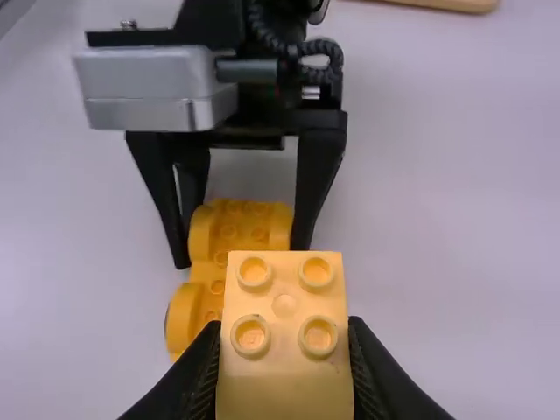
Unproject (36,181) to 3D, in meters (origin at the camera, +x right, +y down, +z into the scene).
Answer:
(-0.169, -0.022, 0.235)

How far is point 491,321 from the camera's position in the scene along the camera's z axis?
197 mm

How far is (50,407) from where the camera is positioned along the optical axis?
0.553 feet

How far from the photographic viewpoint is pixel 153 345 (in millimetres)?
185

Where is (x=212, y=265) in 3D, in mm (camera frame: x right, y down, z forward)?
(-36, 27, 180)

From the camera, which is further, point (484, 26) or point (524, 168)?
point (484, 26)

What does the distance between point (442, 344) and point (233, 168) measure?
0.172 metres

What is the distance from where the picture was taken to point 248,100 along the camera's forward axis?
155 mm

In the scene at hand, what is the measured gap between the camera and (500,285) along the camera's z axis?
0.683ft

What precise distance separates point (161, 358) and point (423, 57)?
32.8cm

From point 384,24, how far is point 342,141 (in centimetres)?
26.2

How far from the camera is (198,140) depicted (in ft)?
0.648

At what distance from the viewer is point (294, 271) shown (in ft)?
0.307

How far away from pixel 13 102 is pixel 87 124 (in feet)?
0.223

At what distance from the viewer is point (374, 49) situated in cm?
32.2

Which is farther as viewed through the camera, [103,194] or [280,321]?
[103,194]

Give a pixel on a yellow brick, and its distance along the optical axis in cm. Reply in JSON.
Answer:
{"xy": [284, 351], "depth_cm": 8.2}

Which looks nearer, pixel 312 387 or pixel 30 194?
pixel 312 387
